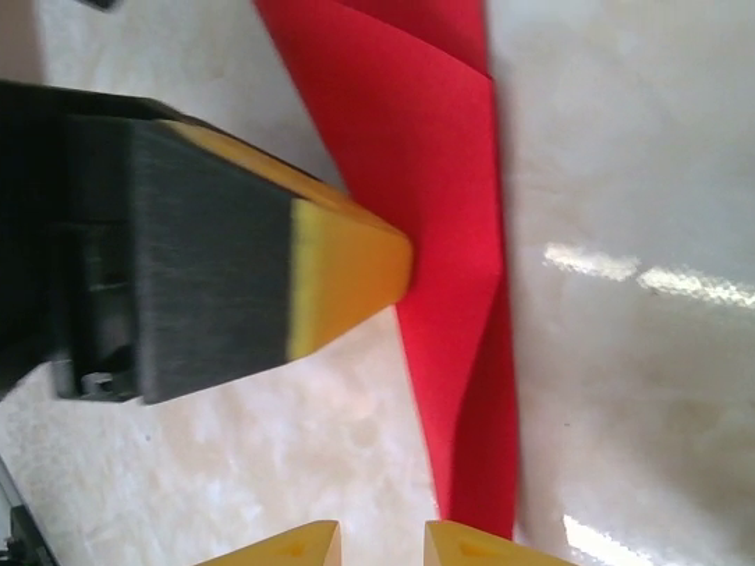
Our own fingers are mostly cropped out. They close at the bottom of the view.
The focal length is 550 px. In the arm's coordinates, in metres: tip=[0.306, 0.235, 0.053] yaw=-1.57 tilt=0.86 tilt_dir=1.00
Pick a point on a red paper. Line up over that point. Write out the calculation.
Red paper: at (397, 89)
Spot straight below the gripper: (515, 492)
Gap right in the picture ≈ -0.031 m
Gap up in the picture ≈ 0.097 m
Picture right, in the arm's axes = (cos(yaw), sin(yaw)) = (cos(-1.57), sin(-1.57)) = (0.001, -1.000)
Picture up, in the arm's axes = (-sin(yaw), cos(yaw)) = (1.000, 0.001)
Move = gap right · picture right + gap up · picture up = -0.031 · (0.001, -1.000) + 0.097 · (1.000, 0.001) = (0.097, 0.031) m
Goal = tip + move = (0.306, 0.235) + (0.097, 0.031) = (0.403, 0.266) m
Length of the move = √(0.097² + 0.031²) = 0.102 m
Already lined up (within 0.02 m)? 0.102 ≥ 0.02, so no
